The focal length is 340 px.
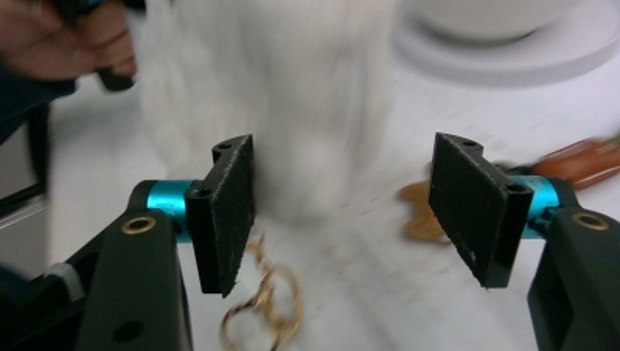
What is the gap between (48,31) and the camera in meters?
0.223

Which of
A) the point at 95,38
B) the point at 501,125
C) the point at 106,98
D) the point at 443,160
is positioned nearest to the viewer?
the point at 443,160

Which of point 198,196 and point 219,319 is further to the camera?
point 219,319

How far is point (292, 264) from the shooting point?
0.172m

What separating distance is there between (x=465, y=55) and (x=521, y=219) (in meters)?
0.198

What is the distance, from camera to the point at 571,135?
187mm

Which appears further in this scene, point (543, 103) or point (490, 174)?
point (543, 103)

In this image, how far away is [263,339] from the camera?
15.0 cm

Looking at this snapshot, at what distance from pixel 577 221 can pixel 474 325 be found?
84mm

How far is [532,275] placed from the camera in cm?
14.3

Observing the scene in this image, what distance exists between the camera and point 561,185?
0.269 ft

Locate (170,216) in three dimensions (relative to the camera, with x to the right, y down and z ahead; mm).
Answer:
(-31, 9, 77)

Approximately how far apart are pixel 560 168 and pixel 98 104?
38.2cm

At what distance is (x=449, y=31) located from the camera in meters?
0.237

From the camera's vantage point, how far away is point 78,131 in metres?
0.312

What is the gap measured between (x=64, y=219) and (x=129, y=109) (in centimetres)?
12.4

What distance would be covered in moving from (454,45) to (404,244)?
0.165m

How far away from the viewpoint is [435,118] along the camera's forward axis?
0.220 m

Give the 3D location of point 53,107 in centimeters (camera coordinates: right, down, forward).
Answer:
(-26.7, -7.0, 35.5)

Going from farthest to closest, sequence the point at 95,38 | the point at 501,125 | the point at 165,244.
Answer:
the point at 95,38, the point at 501,125, the point at 165,244

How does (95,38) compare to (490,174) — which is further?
(95,38)

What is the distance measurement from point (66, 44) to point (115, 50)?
30 millimetres

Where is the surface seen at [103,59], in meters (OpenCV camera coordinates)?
(-0.150, -0.084, 0.248)
